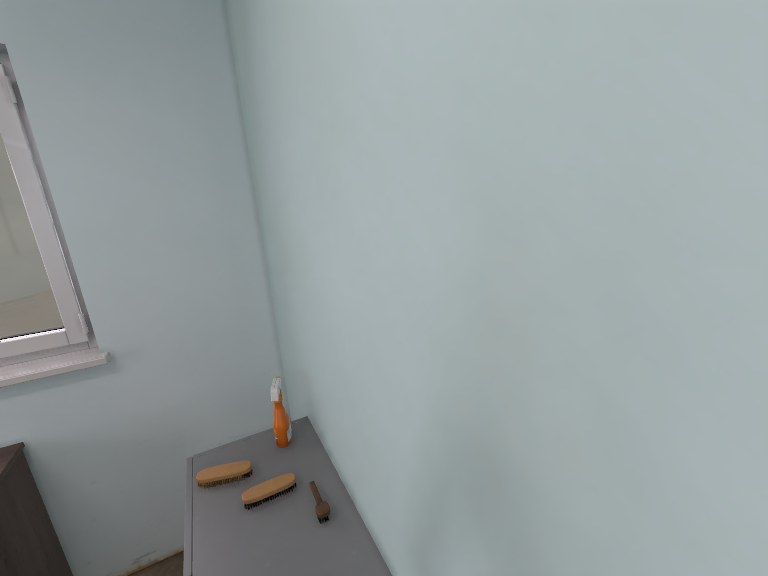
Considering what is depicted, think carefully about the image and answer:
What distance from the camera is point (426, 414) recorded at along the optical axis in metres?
0.517

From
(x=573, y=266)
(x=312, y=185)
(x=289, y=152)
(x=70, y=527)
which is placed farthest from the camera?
(x=70, y=527)

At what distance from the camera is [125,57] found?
1257mm

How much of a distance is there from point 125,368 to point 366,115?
1.516 meters

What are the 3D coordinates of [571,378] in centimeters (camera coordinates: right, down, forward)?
(15.1, 7.3, 28.6)

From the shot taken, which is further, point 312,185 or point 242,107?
point 242,107

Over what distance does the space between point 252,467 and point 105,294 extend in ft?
2.916

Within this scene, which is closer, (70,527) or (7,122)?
(7,122)

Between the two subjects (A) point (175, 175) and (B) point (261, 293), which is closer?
(A) point (175, 175)

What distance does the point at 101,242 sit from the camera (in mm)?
1334

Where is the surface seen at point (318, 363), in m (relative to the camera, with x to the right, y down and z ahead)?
(-0.197, 0.227, 1.066)

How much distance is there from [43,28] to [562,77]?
1.675 m

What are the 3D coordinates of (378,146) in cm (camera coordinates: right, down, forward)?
(-0.8, -19.9, 49.9)

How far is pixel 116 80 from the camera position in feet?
4.128

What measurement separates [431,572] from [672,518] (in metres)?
0.508

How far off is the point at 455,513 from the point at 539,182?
45.2 centimetres

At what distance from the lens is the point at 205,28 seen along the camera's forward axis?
134.5 centimetres

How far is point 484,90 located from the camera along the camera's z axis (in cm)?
31.2

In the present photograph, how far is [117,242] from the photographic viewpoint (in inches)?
53.40

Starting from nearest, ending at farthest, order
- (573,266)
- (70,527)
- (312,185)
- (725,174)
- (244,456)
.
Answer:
(725,174), (573,266), (312,185), (244,456), (70,527)

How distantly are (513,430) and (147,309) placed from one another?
1.547m

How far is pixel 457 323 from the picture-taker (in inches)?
16.12

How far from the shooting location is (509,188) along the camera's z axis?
12.09 inches
